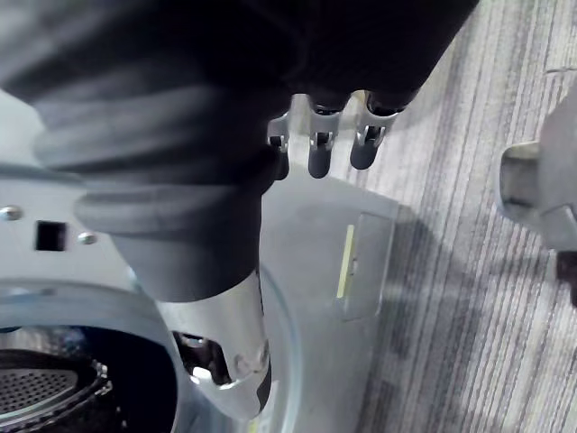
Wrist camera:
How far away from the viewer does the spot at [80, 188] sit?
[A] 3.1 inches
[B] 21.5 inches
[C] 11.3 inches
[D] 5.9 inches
D
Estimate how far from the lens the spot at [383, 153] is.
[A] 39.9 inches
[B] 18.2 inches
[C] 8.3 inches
B
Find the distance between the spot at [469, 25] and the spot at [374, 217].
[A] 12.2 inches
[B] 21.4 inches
A
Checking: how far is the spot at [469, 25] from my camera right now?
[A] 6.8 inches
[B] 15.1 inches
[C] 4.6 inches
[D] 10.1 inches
B
